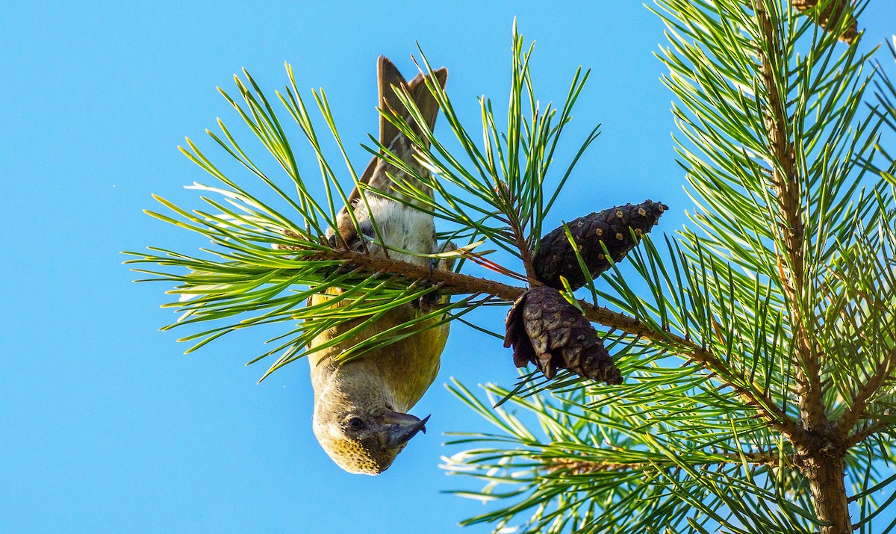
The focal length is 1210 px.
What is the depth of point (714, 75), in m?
0.516
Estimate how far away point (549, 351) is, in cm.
42.8
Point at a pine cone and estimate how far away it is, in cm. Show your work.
Position in the image: (591, 239)
Edge pixels: (536, 273), (664, 205)
Size in pixels = √((664 - 536)² + (273 - 205)²) = 145 px
Real size ≈ 5.5 cm
Distance = focal length · real size / size in pixels = 1210 · 5.5 / 145 = 45.9 cm
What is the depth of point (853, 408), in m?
0.453
